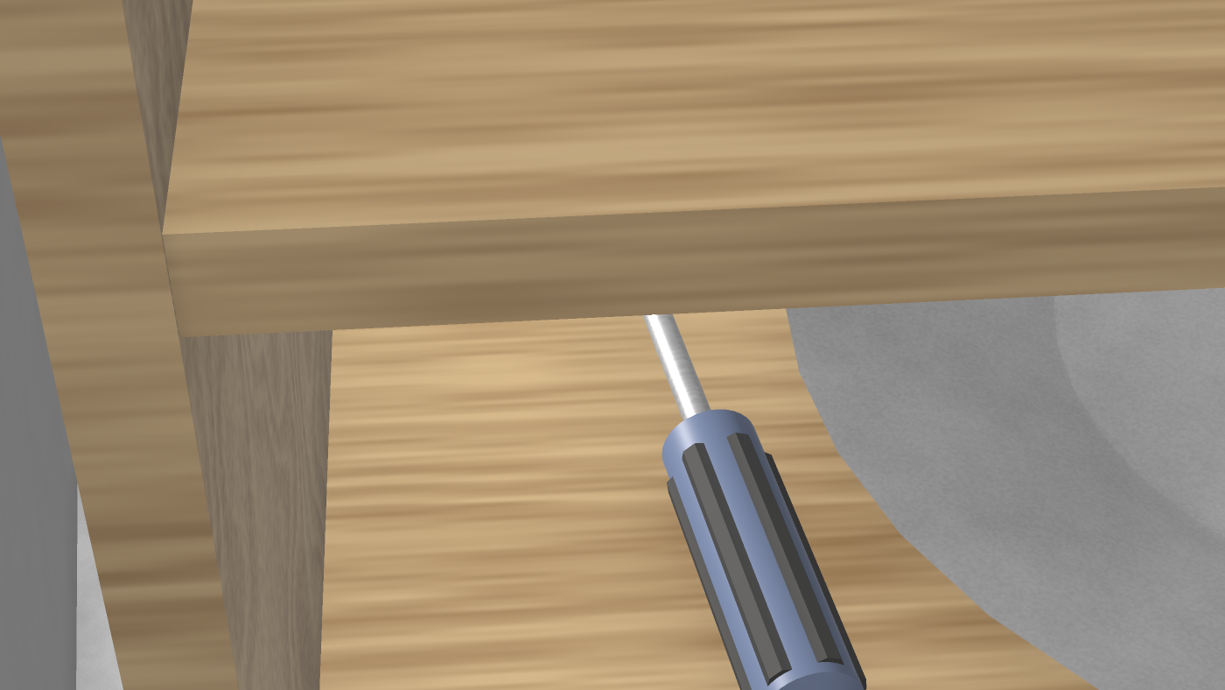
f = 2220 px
(1) I'm trying to tell which is farther from the camera, the screwdriver at (748, 542) or the spot at (86, 448).
Solution: the screwdriver at (748, 542)
(2) Tell me the distance from the camera to the spot at (1117, 441). Report lengths in centimeters.
Solution: 39.2 cm
(3) Is the camera more than 9 cm away from the spot at (918, 177)? True or false?
Solution: true
(4) please estimate depth for the spot at (1207, 397)
Report lengths in centimeters.
Solution: 40.1 cm
(5) Find the depth of the spot at (40, 306). Report lengths in centimeters.
Solution: 21.1 cm
(6) What distance is there between the screwdriver at (748, 542) and the spot at (675, 475)? Report lengths in centimeters.
Solution: 2.5 cm
